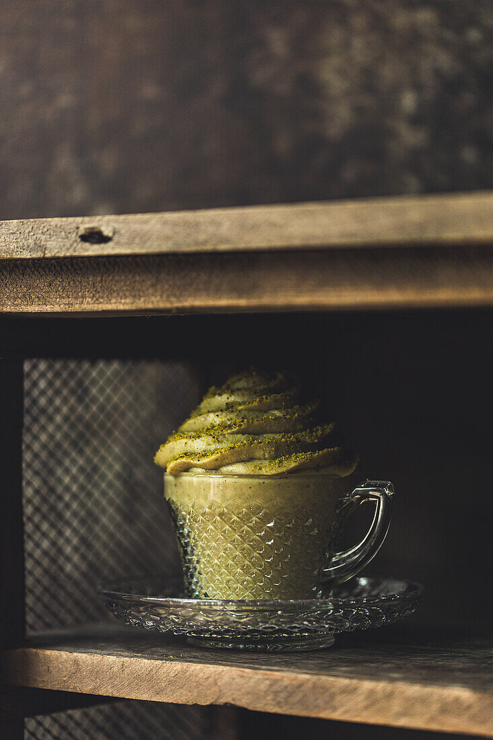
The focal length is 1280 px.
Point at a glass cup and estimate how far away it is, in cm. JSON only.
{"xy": [271, 532], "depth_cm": 57.8}
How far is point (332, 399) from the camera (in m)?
0.709
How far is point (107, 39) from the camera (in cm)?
84.7
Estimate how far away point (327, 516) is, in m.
0.588
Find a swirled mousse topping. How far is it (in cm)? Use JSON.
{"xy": [253, 431], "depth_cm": 58.8}
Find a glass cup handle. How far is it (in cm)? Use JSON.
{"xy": [372, 537], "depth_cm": 59.4}
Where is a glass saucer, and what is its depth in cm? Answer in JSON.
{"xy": [261, 614], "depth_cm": 55.6}
